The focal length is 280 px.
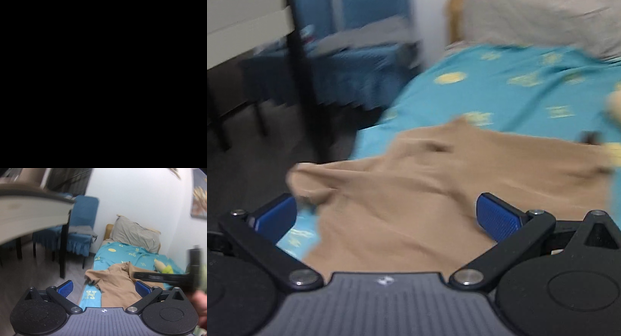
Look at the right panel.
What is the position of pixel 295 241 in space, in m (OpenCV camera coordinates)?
(-0.154, 0.101, 0.343)

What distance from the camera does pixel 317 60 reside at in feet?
3.203

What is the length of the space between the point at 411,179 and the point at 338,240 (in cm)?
11.7

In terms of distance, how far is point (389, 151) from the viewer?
404 mm

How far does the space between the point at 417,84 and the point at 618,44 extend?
2.525ft

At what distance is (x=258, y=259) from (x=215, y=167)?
1458 millimetres

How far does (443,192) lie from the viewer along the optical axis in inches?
13.66

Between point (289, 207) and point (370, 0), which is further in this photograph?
point (370, 0)

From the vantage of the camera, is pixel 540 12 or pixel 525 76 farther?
pixel 540 12

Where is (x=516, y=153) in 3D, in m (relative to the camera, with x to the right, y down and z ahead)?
(0.142, -0.017, 0.373)

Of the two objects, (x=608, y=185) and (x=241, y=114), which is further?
(x=241, y=114)

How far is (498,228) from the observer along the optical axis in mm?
116

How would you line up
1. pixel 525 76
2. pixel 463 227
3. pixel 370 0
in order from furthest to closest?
pixel 370 0 → pixel 525 76 → pixel 463 227

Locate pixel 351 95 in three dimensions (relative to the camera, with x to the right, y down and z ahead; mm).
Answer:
(-245, -283, 1066)

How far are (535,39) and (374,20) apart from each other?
0.768 metres

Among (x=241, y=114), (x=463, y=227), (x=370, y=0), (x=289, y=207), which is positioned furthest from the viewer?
(x=241, y=114)

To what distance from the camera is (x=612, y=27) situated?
0.738m

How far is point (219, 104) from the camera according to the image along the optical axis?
1376 mm

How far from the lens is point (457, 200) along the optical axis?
336 mm

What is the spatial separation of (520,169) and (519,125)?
175 millimetres

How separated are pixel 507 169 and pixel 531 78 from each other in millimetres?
403

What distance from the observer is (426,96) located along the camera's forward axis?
642 millimetres

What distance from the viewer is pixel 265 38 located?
58.9cm
